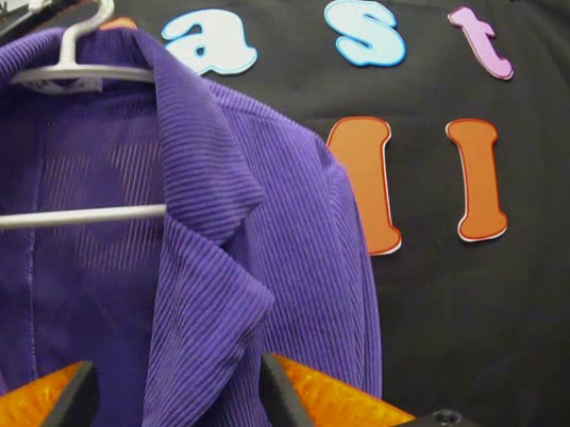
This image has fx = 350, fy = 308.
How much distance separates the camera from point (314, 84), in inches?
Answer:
roughly 28.4 in
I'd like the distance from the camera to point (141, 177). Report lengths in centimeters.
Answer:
roughly 19.2 cm
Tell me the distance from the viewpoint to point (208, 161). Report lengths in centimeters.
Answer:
roughly 16.8 cm
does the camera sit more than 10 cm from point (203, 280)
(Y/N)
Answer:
Y
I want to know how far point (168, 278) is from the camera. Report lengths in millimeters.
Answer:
roughly 164 mm
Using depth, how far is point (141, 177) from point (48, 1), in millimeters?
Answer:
roughly 174 mm
